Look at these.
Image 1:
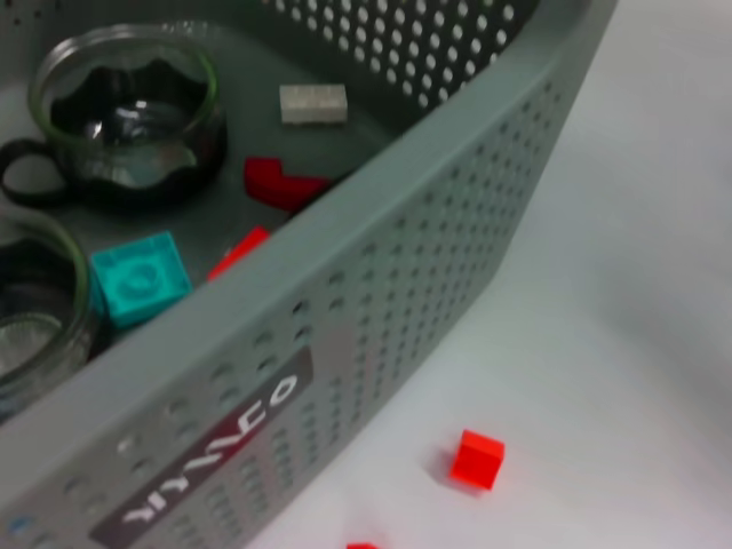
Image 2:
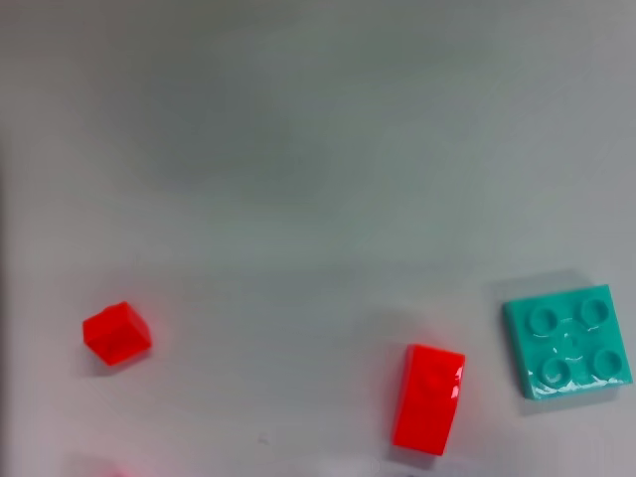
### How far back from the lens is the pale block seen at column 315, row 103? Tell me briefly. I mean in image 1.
Depth: 0.336 m.

